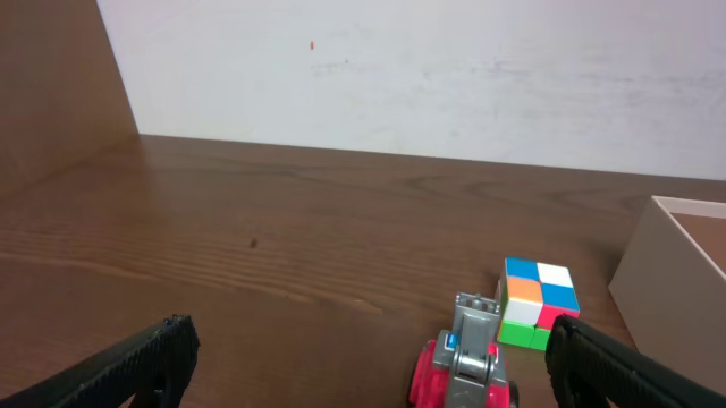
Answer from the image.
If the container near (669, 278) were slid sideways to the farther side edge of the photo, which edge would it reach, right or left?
left
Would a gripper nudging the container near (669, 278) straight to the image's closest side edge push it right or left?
right
